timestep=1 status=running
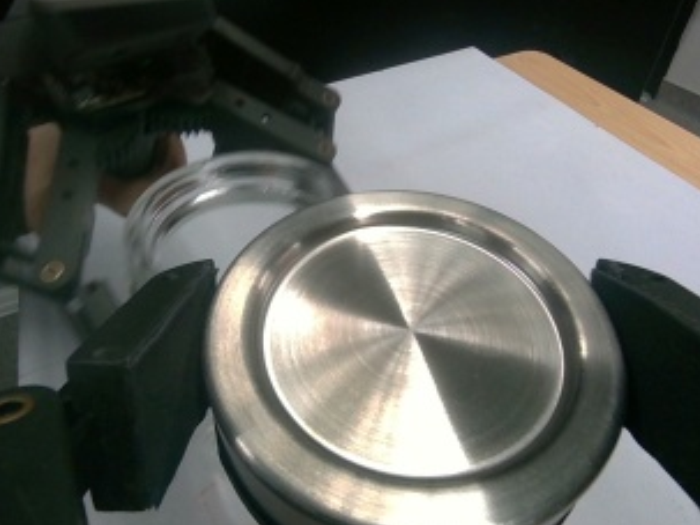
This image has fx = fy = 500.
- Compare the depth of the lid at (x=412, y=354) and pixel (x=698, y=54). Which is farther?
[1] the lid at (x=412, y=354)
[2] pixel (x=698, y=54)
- [2] pixel (x=698, y=54)
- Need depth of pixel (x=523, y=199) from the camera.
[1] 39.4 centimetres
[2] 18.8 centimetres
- [1] 39.4 centimetres
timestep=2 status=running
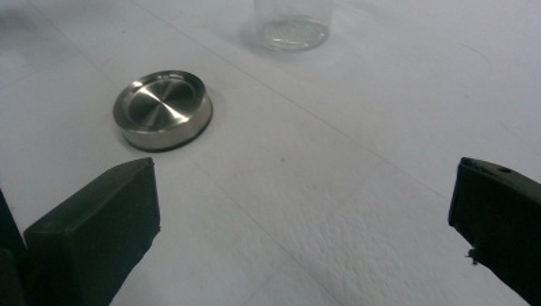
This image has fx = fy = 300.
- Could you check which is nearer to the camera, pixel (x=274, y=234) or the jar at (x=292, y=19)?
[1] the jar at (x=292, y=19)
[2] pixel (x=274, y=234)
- [2] pixel (x=274, y=234)
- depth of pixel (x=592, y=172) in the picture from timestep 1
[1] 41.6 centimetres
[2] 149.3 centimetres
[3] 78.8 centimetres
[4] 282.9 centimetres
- [1] 41.6 centimetres
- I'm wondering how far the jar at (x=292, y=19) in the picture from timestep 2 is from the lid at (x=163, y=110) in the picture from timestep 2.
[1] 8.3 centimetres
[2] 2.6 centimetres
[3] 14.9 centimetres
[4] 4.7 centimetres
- [3] 14.9 centimetres
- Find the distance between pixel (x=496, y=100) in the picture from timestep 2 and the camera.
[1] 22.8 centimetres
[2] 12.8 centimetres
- [1] 22.8 centimetres
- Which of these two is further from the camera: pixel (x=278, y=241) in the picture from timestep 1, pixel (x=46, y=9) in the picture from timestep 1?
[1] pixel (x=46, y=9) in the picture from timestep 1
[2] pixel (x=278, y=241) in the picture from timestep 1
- [1] pixel (x=46, y=9) in the picture from timestep 1
